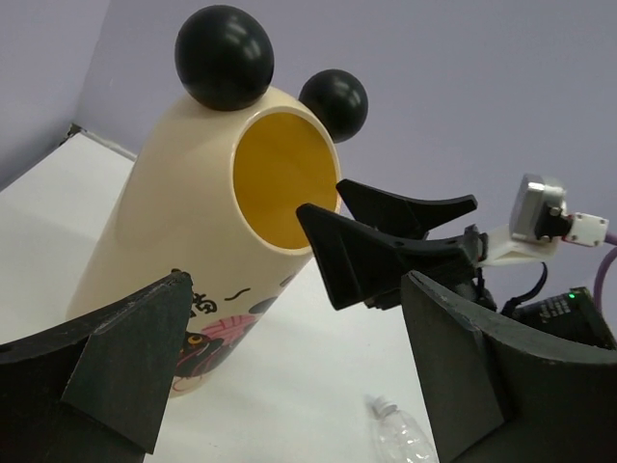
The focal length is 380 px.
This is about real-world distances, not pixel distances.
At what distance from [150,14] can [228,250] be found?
517 millimetres

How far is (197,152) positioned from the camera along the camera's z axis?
281 millimetres

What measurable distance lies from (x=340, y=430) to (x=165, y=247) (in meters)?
0.40

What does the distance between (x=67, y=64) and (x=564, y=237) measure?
68.0 cm

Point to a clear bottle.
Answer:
[400,439]

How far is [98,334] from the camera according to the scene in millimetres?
86

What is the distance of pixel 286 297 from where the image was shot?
689 mm

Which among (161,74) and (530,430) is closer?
(530,430)

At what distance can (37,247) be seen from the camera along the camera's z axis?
470 mm

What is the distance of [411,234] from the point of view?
13.33 inches

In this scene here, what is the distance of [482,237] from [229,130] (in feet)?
0.66

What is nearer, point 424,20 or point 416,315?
point 416,315

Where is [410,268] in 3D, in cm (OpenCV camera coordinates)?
(6.4, 2.0, 24.2)

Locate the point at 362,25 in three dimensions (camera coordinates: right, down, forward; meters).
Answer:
(0.086, -0.350, 0.620)

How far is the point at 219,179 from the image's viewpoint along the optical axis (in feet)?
0.91

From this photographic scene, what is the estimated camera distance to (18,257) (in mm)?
448

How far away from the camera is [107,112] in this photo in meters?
0.70

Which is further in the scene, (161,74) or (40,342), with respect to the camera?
(161,74)
